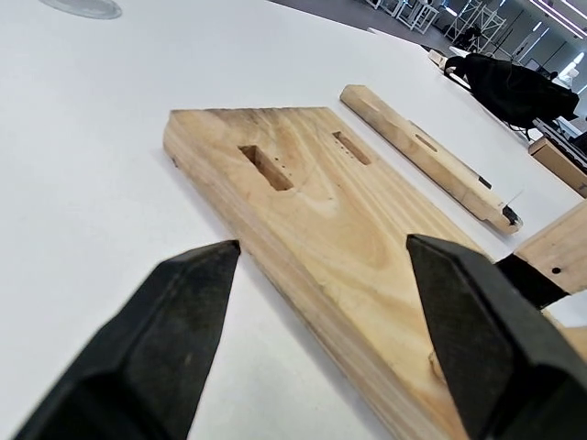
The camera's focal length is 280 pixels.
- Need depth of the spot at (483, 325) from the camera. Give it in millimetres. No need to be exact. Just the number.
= 57
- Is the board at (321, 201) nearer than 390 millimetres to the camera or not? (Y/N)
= Y
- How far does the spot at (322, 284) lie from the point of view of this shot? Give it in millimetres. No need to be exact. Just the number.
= 133
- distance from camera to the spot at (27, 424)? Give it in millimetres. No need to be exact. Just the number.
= 43
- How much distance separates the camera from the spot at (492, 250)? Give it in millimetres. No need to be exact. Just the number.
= 309
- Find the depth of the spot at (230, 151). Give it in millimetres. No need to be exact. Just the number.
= 166
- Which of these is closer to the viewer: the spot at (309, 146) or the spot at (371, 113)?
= spot at (309, 146)
